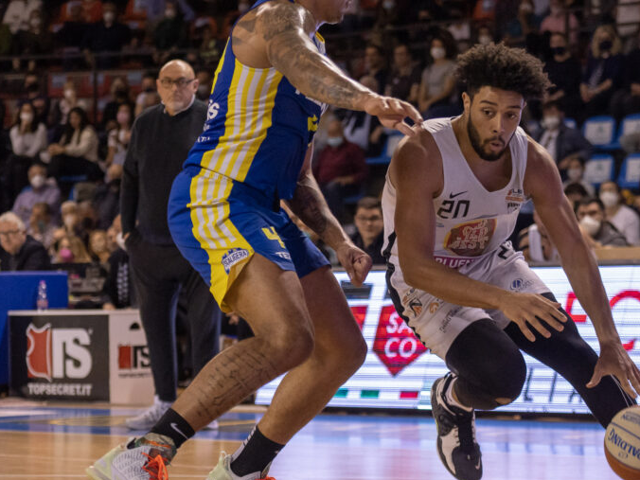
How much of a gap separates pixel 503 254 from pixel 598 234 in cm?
599

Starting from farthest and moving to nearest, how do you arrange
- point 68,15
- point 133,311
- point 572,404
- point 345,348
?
point 68,15
point 133,311
point 572,404
point 345,348

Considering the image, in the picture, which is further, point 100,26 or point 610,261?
point 100,26

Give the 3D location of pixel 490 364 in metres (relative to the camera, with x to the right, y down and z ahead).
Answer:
(0.59, 0.43, 4.53)

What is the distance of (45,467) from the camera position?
6.00m

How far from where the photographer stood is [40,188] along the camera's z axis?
15836mm

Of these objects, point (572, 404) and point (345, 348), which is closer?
point (345, 348)

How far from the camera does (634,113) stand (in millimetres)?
13250

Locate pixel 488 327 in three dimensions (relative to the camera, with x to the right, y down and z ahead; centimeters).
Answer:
(60, 31, 467)

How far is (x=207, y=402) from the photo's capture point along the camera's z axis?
4.01 meters

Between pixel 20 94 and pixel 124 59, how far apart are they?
5.05 feet

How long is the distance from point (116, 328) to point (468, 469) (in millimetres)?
5604

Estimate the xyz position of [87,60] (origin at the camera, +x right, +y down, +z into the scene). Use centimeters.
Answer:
(-330, -256, 1855)

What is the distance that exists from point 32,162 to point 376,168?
15.5ft

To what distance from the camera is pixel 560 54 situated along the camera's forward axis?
1387cm

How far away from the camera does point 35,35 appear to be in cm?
1943

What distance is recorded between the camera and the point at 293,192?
4397 mm

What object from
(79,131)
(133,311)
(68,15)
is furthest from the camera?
(68,15)

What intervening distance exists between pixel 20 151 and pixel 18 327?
21.7ft

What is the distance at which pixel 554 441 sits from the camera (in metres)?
7.06

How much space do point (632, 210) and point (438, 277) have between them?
735cm

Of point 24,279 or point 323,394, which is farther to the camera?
point 24,279

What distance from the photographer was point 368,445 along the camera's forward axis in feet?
23.2
